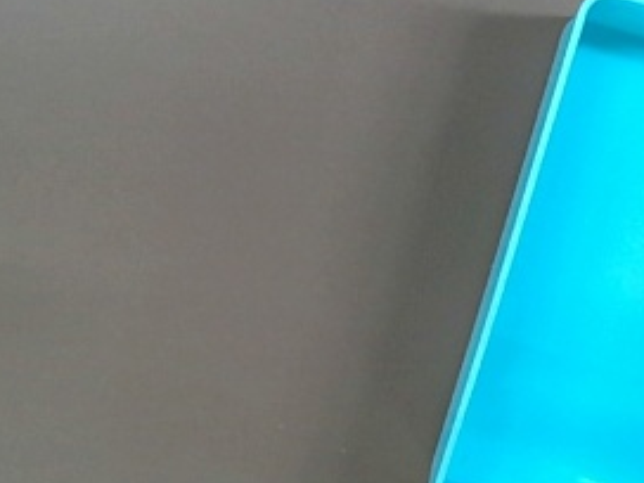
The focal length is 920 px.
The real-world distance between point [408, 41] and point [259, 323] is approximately 19.6cm.
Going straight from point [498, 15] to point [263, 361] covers 25.5cm.
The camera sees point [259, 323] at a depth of 57.7cm.
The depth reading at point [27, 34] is 55.6cm.
